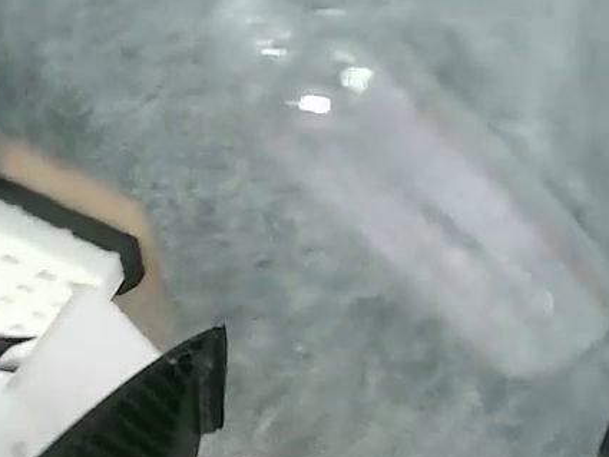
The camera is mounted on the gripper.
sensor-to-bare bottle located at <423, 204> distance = 18.2 centimeters.
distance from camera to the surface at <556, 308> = 19.3 centimeters.
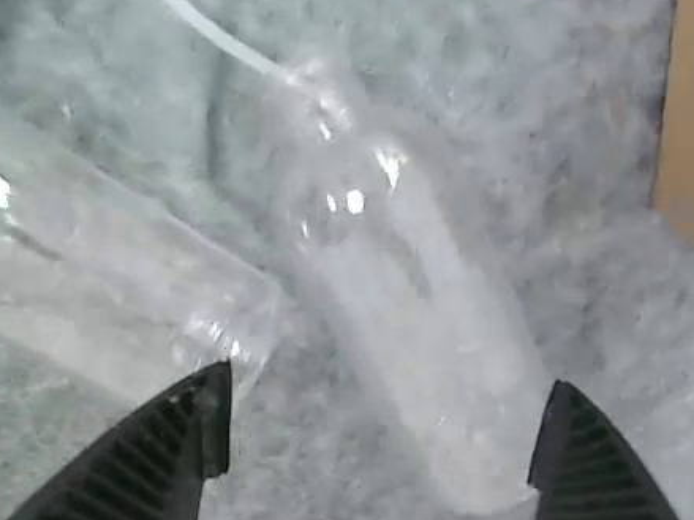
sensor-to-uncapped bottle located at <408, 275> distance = 18.8 centimeters.
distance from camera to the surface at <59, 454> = 18.7 centimeters.
